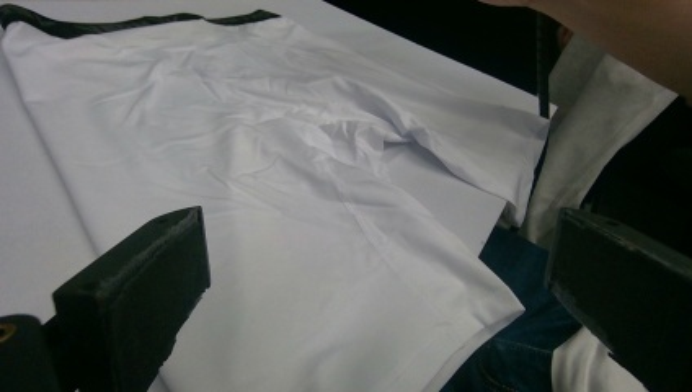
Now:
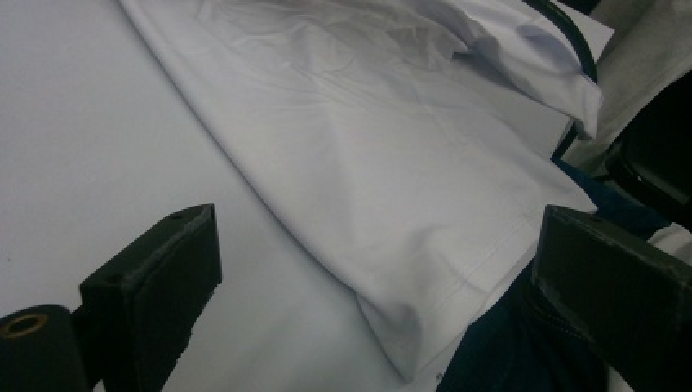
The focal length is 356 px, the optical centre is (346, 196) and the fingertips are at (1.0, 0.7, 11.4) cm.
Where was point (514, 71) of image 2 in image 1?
[447, 158]
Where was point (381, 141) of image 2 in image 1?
[290, 248]
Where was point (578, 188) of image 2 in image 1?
[504, 286]
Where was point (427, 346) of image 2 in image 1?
out of view
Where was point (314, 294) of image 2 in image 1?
out of view
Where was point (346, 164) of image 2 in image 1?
[245, 279]
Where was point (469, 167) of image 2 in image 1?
[387, 270]
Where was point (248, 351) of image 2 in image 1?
out of view
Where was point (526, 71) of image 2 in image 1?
[459, 157]
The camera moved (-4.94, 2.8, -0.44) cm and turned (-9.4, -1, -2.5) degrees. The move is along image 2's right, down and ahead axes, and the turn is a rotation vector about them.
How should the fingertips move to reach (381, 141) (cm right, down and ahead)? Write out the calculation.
In image 1: (290, 248)
Lens distortion: small
Without the rotation = (290, 248) rotated by (9.4, 1, 2.5) degrees = (296, 187)
Shift in x = 296 - 381 = -85 px
Pixels from centre = 296 - 346 = -50 px
Depth = (focal length * move right - pixels from centre * move ahead) / shift = (356 * (-4.94) - (-50) * (-0.44)) / (-85) = (-1758.64 - 22) / (-85) = -1780.64 / (-85) = 20.9 cm
Right of the camera = (x - centre x) * depth / focal length = (381 - 346) * 20.9 / 356 = 2.1 cm
Down from the camera = (y - centre y) * depth / focal length = (141 - 196) * 20.9 / 356 = -3.2 cm
From the fingertips = (right, down, depth) - fingertips = (2.1, -3.2, 20.9) - (1.0, 0.7, 11.4) = (1.1, -3.9, 9.5) cm
Between the fingers? no
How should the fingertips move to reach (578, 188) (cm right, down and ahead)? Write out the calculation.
In image 1: (504, 286)
Lens distortion: small
Without the rotation = (504, 286) rotated by (9.4, 1, 2.5) degrees = (504, 233)
Shift in x = 504 - 578 = -74 px
Pixels from centre = 504 - 346 = 158 px
Depth = (focal length * move right - pixels from centre * move ahead) / shift = (356 * (-4.94) - 158 * (-0.44)) / (-74) = (-1758.64 - (-69.52)) / (-74) = -1689.12 / (-74) = 22.8 cm
Right of the camera: about 15.1 cm
Down from the camera: about -0.5 cm
From the fingertips = (right, down, depth) - fingertips = (15.1, -0.5, 22.8) - (1.0, 0.7, 11.4) = (14.1, -1.2, 11.4) cm
Between the fingers? no
